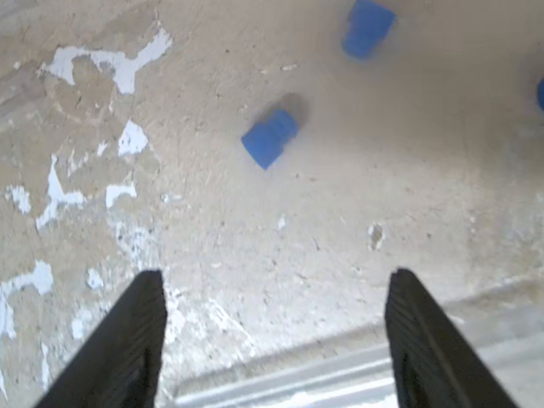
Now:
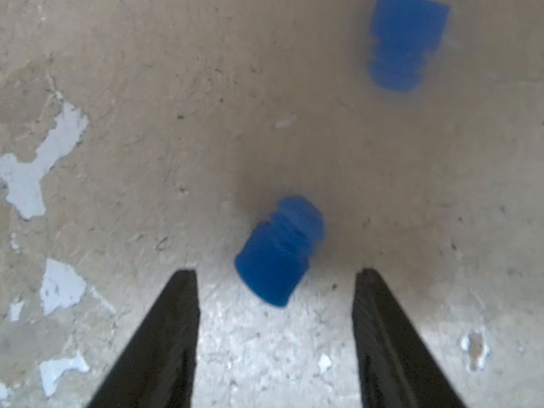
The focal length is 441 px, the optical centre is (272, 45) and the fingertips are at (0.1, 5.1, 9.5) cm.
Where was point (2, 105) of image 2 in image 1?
[124, 22]
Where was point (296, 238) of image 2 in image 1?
[281, 133]
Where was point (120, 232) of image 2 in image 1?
[175, 114]
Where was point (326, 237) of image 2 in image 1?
[298, 140]
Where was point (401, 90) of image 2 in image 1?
[361, 60]
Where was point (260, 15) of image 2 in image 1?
[287, 0]
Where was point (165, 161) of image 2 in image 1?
[212, 75]
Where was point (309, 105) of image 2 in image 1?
[305, 59]
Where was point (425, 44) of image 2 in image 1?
[378, 34]
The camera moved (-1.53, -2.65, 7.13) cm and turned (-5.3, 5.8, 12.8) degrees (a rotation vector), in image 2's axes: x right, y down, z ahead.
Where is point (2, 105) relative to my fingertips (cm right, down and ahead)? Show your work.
Match in image 1: (124, 22)
Lens distortion: small
Corrected for the turn = (124, 22) rotated by (5.3, -5.8, -12.8) degrees = (66, 20)
Disparity in y = 20 - 105 = -85 px
Pixels from centre = 20 - 45 = -25 px
Depth = (focal length * move down - pixels from centre * move ahead) / disparity = (441 * (-2.65) - (-25) * 7.13) / (-85) = (-1168.65 - (-178.25)) / (-85) = -990.4 / (-85) = 11.7 cm
Right of the camera = (x - centre x) * depth / focal length = (2 - 272) * 11.7 / 441 = -7.2 cm
Down from the camera = (y - centre y) * depth / focal length = (105 - 45) * 11.7 / 441 = 1.6 cm
From the fingertips = (right, down, depth) - fingertips = (-7.2, 1.6, 11.7) - (0.1, 5.1, 9.5) = (-7.3, -3.5, 2.2) cm
Between the fingers? no
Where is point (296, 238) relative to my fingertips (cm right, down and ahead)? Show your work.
Match in image 1: (281, 133)
Lens distortion: small
Corrected for the turn = (281, 133) rotated by (5.3, -5.8, -12.8) degrees = (251, 92)
Disparity in y = 92 - 238 = -146 px
Pixels from centre = 92 - 45 = 47 px
Depth = (focal length * move down - pixels from centre * move ahead) / disparity = (441 * (-2.65) - 47 * 7.13) / (-146) = (-1168.65 - 335.11) / (-146) = -1503.76 / (-146) = 10.3 cm
Right of the camera: about 0.6 cm
Down from the camera: about 4.2 cm
From the fingertips = (right, down, depth) - fingertips = (0.6, 4.2, 10.3) - (0.1, 5.1, 9.5) = (0.5, -0.9, 0.8) cm
Between the fingers? maybe
